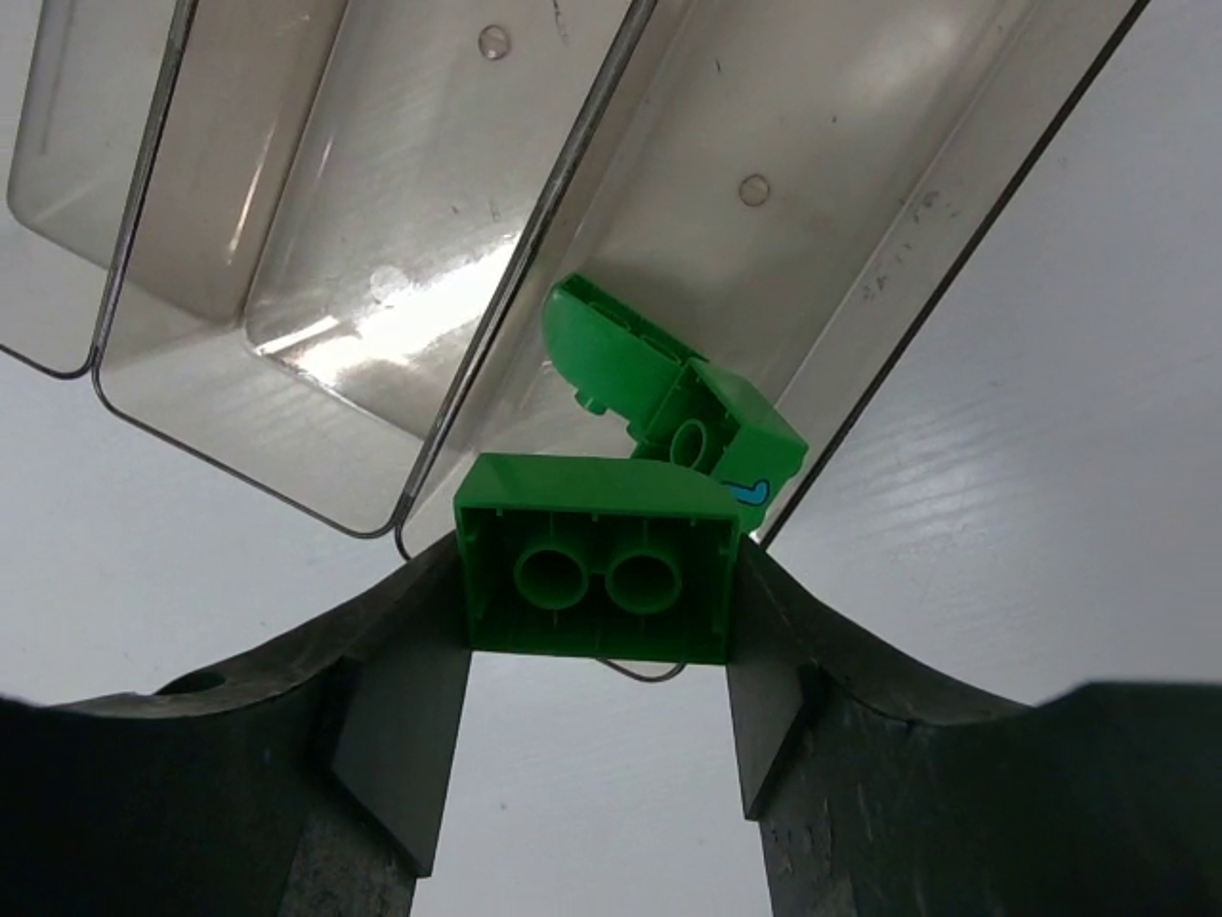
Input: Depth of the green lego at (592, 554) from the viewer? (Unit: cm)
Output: Somewhere near 13.0 cm.
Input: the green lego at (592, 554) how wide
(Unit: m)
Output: Maybe 0.045 m.
